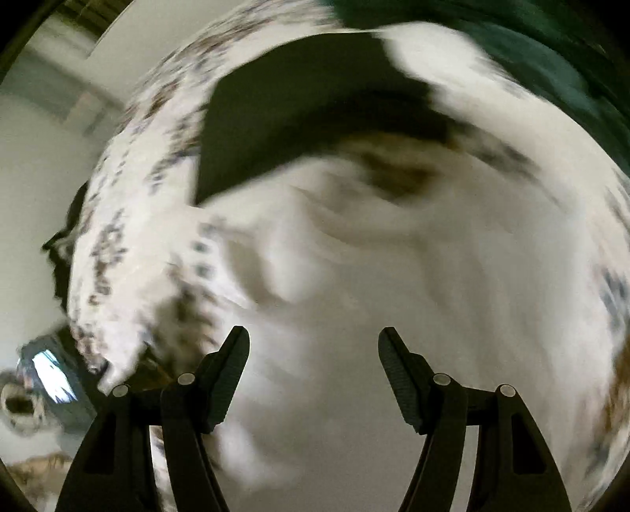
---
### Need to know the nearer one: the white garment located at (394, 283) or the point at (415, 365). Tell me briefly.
Looks like the point at (415, 365).

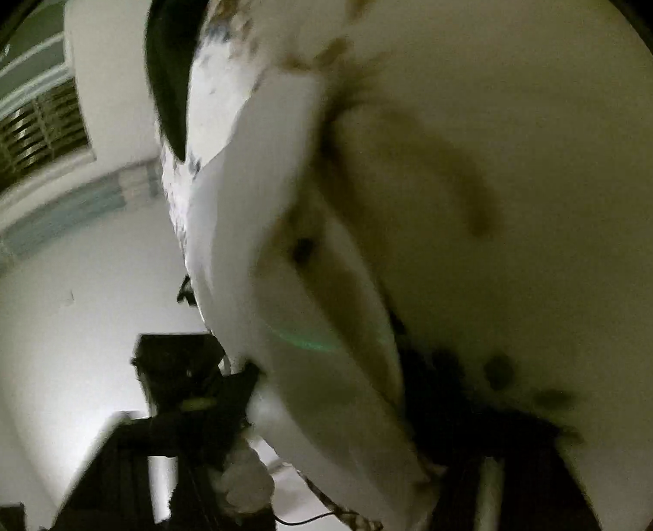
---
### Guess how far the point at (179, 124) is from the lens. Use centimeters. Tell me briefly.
Estimated at 30.2 cm.

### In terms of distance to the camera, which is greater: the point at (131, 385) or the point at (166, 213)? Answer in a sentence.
I think the point at (166, 213).

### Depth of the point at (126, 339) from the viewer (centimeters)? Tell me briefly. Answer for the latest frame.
Roughly 147.4 cm.

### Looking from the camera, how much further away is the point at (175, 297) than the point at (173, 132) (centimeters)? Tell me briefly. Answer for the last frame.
Just about 146.1 cm.

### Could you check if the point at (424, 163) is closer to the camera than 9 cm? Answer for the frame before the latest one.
no

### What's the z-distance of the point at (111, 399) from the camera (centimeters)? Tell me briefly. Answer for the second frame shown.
123.6 cm or so.

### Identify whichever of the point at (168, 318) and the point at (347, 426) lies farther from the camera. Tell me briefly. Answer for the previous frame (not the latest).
The point at (168, 318).

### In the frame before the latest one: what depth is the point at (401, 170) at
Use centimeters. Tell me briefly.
Maybe 14.6 cm.

